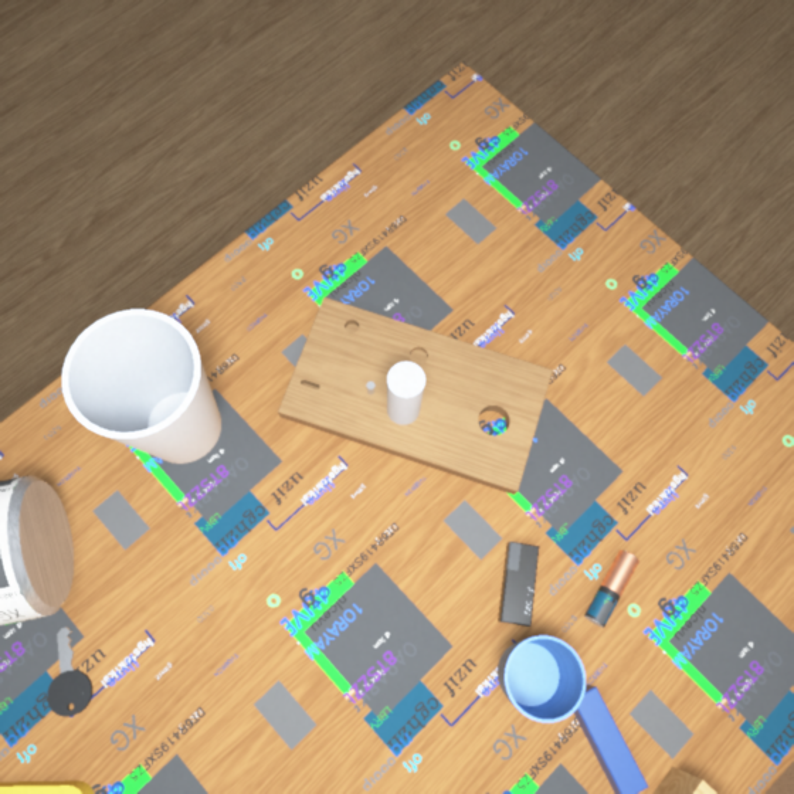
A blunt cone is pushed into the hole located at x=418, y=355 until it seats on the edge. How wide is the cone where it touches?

1.3 cm.

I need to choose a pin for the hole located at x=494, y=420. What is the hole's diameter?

2.2 cm.

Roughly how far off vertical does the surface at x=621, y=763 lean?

90°.

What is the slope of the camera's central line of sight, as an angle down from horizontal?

72°.

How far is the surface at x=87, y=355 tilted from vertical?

6°.

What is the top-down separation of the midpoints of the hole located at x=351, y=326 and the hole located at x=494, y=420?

12.1 cm.

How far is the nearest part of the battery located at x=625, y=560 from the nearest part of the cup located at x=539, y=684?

3.1 cm.

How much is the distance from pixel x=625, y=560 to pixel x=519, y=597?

7.4 cm.

